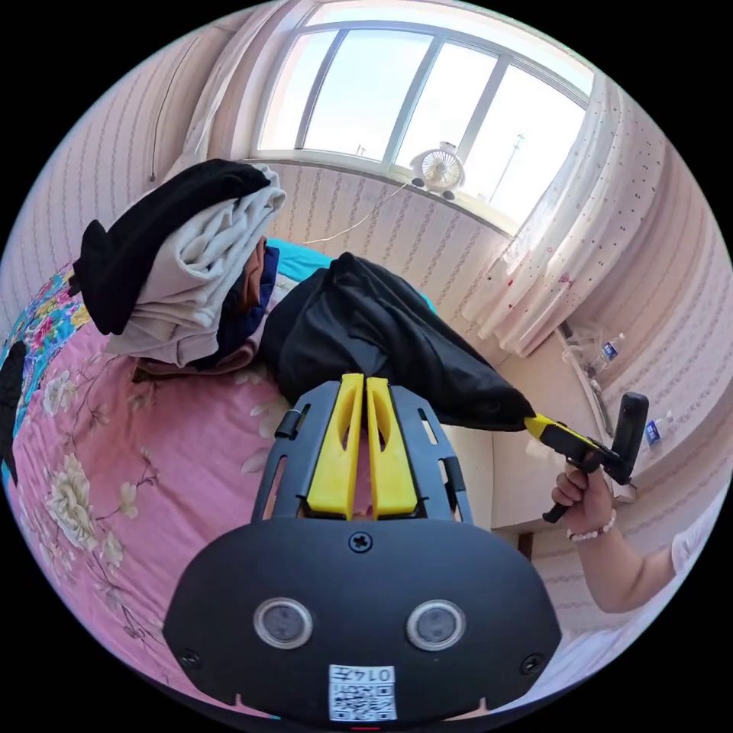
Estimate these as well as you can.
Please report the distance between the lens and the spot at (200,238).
The camera is 6 inches from the spot at (200,238).

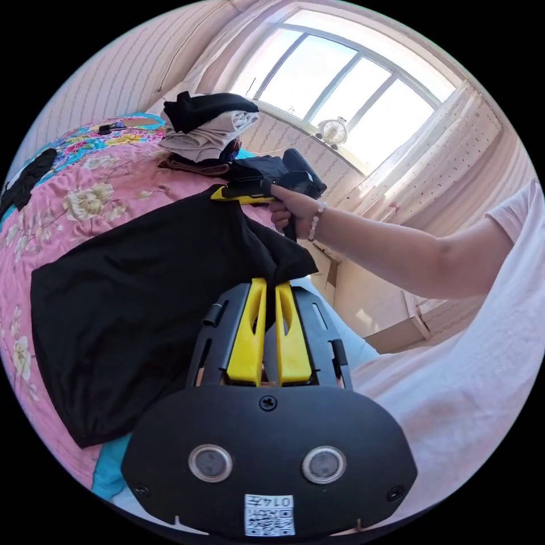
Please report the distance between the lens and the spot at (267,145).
The camera is 46 inches from the spot at (267,145).

